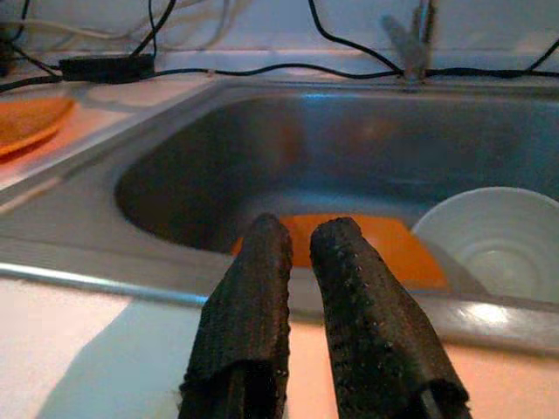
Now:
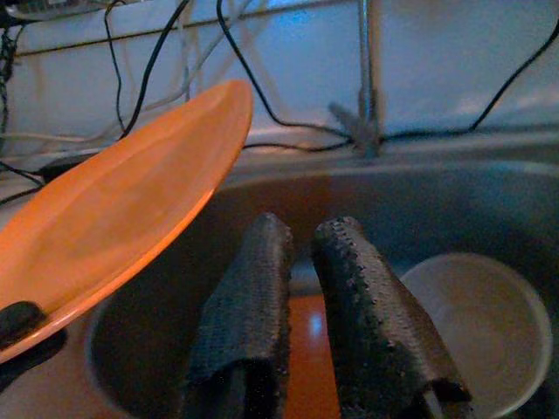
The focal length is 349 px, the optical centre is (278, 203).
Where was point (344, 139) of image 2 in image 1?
[389, 68]
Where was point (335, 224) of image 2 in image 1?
on the gripper
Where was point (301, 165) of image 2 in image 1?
[339, 87]
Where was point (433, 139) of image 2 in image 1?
[483, 78]
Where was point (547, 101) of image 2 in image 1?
out of view
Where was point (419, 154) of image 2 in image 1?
[467, 90]
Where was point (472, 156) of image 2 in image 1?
[526, 95]
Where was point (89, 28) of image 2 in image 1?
out of view
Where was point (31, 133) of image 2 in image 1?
[53, 25]
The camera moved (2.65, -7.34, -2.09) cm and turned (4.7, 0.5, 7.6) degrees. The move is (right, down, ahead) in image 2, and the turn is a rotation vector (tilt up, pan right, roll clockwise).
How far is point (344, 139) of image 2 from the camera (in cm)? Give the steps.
In image 1: (389, 68)
Lens distortion: small
Corrected for the turn = (389, 68) rotated by (-4.7, -0.5, -7.6) degrees = (366, 87)
Disparity in y = 87 - 139 = -52 px
Pixels from centre = 87 - 203 = -116 px
Depth = (focal length * move down - pixels from centre * move ahead) / disparity = (349 * (-7.34) - (-116) * (-2.09)) / (-52) = (-2561.66 - 242.44) / (-52) = -2804.1 / (-52) = 53.9 cm
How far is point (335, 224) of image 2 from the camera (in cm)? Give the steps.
In image 1: it moves with the camera, so can't triangulate
Depth by eye: about 9.2 cm
